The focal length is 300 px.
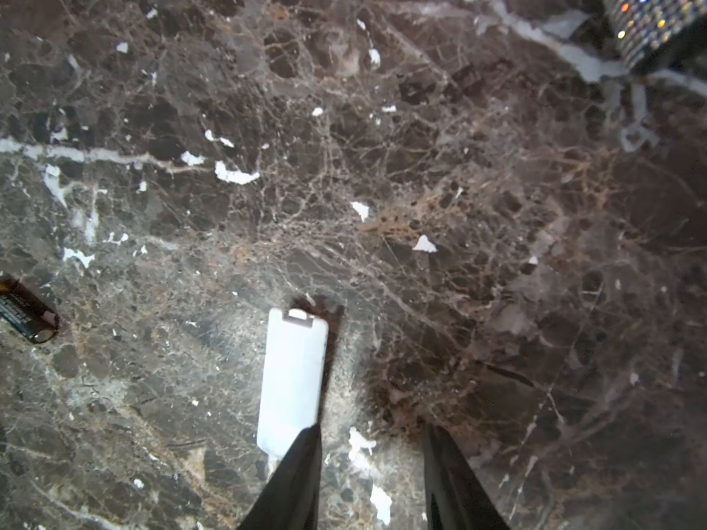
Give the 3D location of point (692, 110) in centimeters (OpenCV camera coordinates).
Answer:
(10.9, -4.7, 9.0)

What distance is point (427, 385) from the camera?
11.3 centimetres

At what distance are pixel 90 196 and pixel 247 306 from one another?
0.314 feet

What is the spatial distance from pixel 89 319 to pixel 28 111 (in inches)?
4.02

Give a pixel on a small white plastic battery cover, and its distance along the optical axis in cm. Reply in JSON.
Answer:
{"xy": [292, 372], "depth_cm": 12.0}

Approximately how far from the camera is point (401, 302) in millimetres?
115

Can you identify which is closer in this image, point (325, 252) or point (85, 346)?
point (325, 252)

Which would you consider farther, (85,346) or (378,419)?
(85,346)

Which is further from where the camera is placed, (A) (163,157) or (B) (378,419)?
(A) (163,157)

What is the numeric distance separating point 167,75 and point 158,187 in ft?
0.152

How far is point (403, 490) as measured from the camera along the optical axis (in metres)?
0.116

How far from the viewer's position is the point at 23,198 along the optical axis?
163 millimetres

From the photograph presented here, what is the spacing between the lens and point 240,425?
0.134 meters

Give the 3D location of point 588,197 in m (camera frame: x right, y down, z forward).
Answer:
(0.081, -0.022, 0.098)

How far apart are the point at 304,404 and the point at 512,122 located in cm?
12.8

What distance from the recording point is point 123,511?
0.152 m

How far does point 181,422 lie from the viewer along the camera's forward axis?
0.466 feet

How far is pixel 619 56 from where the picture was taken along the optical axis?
0.313ft
